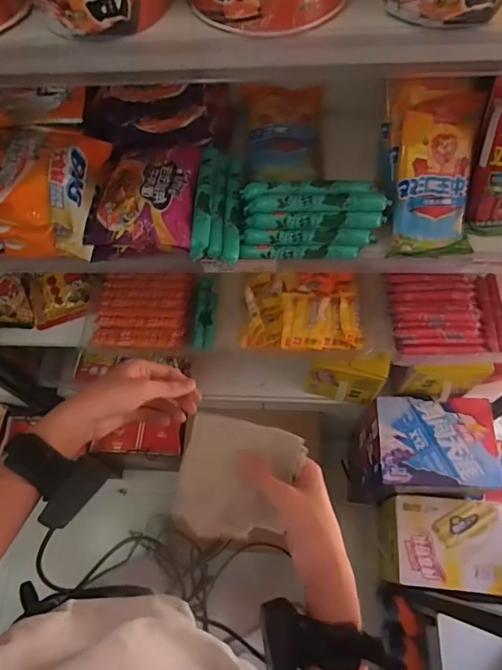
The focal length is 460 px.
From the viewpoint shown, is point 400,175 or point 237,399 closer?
point 400,175

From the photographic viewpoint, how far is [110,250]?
25.14 inches

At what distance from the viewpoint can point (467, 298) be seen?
0.83 meters

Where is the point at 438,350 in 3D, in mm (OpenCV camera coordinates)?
(333, 27, 812)

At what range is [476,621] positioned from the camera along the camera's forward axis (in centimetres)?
83.1

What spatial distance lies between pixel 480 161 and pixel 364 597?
125.2 centimetres

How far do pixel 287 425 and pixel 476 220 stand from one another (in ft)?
2.65

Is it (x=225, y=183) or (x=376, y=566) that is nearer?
(x=225, y=183)

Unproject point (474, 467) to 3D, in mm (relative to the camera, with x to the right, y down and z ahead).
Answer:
(506, 300, 1037)

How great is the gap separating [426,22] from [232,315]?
1.946 feet

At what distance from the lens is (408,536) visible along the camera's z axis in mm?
1133

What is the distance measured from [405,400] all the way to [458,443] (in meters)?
0.15

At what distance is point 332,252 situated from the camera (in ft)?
2.05

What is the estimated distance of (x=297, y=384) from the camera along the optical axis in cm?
120.0

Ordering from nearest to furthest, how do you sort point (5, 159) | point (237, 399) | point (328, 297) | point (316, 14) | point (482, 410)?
point (316, 14) < point (5, 159) < point (328, 297) < point (482, 410) < point (237, 399)

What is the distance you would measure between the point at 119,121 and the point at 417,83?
1.327 feet

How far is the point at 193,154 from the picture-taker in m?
0.65

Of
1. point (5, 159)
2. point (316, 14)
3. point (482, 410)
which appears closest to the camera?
point (316, 14)

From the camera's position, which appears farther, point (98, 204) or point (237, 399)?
point (237, 399)

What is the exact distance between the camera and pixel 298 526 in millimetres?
447

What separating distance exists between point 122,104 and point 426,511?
3.631 ft

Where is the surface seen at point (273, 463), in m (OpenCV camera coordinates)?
(0.023, 0.136, 0.487)

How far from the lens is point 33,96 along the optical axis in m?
0.61
